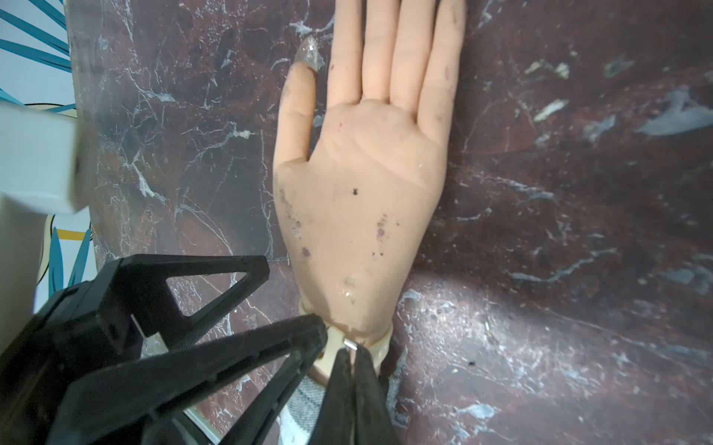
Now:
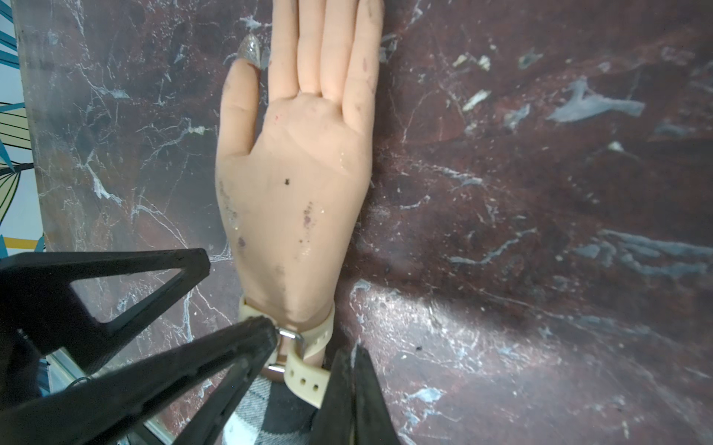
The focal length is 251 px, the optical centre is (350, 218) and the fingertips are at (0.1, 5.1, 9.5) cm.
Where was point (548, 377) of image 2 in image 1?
[622, 406]
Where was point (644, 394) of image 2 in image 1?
out of view
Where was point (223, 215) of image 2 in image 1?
[283, 223]
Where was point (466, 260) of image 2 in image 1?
[531, 278]
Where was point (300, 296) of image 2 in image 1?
[369, 310]
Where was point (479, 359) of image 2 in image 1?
[540, 380]
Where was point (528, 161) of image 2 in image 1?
[611, 176]
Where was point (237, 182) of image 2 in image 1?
[299, 190]
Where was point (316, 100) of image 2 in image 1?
[385, 107]
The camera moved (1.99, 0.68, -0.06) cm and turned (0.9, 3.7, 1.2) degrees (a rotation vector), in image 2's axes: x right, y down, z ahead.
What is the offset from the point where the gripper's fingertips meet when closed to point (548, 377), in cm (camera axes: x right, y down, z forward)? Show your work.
Match in image 1: (622, 406)
Lens distortion: small
With the camera's turn undone = (622, 406) rotated by (-0.9, -3.7, -1.2) degrees = (595, 394)
Disparity in x = 595 - 548 = 47 px
Pixels from centre = 595 - 350 = 245 px
Depth = (focal length × move right - pixels from centre × move ahead) / disparity = (251 × 1.99 - 245 × (-0.06)) / 47 = (499.49 - (-14.7)) / 47 = 514.19 / 47 = 10.9 cm
Right of the camera ≈ 8.6 cm
Down from the camera ≈ 6.5 cm
Offset = (right, down, depth) - fingertips = (8.6, 6.5, 10.9) - (0.1, 5.1, 9.5) = (8.5, 1.4, 1.4) cm
Would closing now pinch that exact spot? no
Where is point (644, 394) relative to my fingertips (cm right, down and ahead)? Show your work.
Match in image 1: out of view, so can't triangulate
Depth by eye ≈ 9.5 cm
Right of the camera ≈ 11.2 cm
Down from the camera ≈ 6.2 cm
Offset = (right, down, depth) - fingertips = (11.2, 6.2, 9.5) - (0.1, 5.1, 9.5) = (11.1, 1.1, 0.0) cm
Would closing now pinch that exact spot? no
